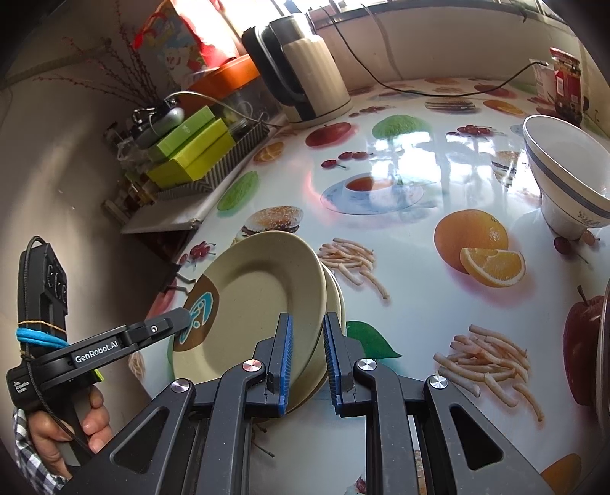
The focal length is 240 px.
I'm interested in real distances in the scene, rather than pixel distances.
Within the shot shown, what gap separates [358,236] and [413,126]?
0.211 m

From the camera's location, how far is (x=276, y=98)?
0.322 metres

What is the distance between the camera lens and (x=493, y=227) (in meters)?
0.142

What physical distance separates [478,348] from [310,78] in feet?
1.476

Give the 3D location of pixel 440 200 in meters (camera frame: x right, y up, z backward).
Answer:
(0.122, 0.051, -0.180)

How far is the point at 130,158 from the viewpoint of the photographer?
0.577 metres

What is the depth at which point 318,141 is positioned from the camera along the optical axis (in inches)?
13.74

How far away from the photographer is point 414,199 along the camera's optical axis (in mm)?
195

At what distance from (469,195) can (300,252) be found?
16.2 centimetres

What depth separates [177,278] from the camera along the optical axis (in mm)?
297

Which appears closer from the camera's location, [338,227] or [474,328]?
[474,328]

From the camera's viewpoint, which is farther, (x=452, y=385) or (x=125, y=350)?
(x=125, y=350)

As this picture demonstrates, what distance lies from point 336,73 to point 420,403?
49.7 centimetres

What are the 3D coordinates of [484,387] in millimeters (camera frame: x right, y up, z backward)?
(105, -76, -90)

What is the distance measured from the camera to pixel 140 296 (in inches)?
34.48

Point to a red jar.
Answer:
(568, 80)

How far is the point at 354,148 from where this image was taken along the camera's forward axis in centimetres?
29.0

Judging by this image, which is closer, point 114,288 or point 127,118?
point 127,118
